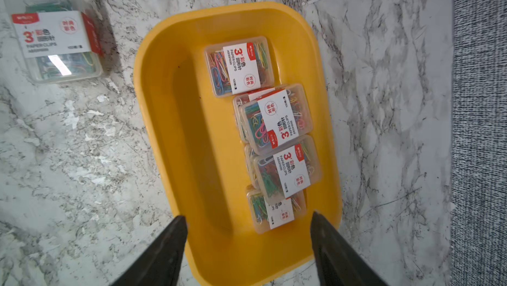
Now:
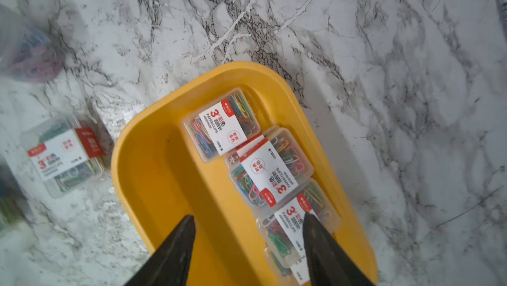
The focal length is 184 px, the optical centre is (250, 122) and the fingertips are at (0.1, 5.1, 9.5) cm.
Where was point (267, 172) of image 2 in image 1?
[277, 116]
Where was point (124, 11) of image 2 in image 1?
out of view
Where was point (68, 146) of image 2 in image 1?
[68, 28]
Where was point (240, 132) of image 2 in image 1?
[256, 78]
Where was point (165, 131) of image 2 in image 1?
[180, 55]
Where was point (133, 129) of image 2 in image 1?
[163, 31]
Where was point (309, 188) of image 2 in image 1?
[303, 143]
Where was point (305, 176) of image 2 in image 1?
[304, 131]
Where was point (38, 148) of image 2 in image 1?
[27, 16]
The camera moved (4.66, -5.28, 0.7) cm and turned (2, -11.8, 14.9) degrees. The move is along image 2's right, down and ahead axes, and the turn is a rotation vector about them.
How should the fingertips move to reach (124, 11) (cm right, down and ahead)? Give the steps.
Match in image 1: out of view, so can't triangulate
Estimated depth: about 20.6 cm
Right of the camera: about -14.1 cm
Down from the camera: about -11.6 cm
Offset = (right, down, depth) - fingertips = (-14.1, -11.6, 20.6) - (0.1, 5.1, 9.5) = (-14.2, -16.7, 11.1) cm
Is that point where the fingertips would close? no
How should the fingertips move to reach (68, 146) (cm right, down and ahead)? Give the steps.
Match in image 1: (68, 28)
Lens distortion: small, but non-square pixels can throw off triangulation
Estimated depth: about 18.1 cm
Right of the camera: about -17.9 cm
Down from the camera: about 2.2 cm
Offset = (right, down, depth) - fingertips = (-17.9, 2.2, 18.1) - (0.1, 5.1, 9.5) = (-18.0, -2.9, 8.6) cm
Is that point where the fingertips would close? no
